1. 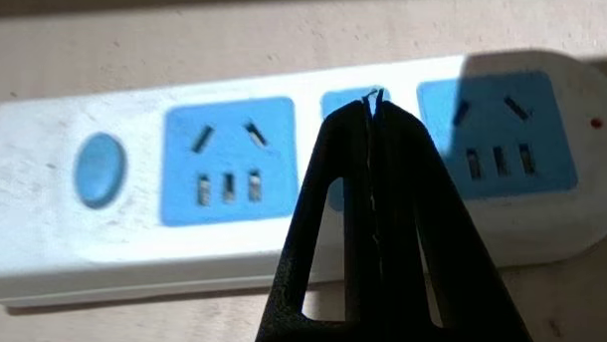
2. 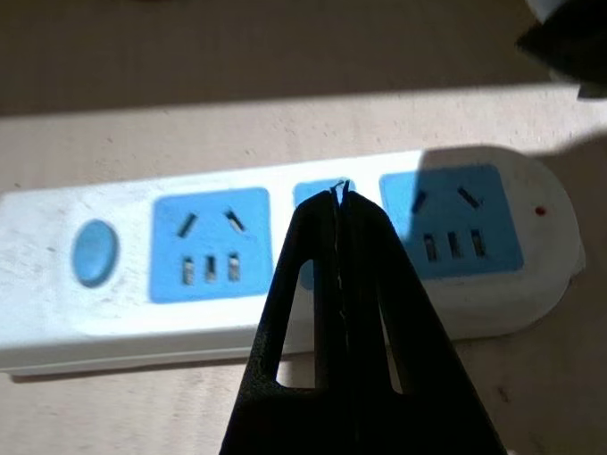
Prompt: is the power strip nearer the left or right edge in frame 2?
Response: Left

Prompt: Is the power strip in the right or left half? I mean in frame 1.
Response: Left

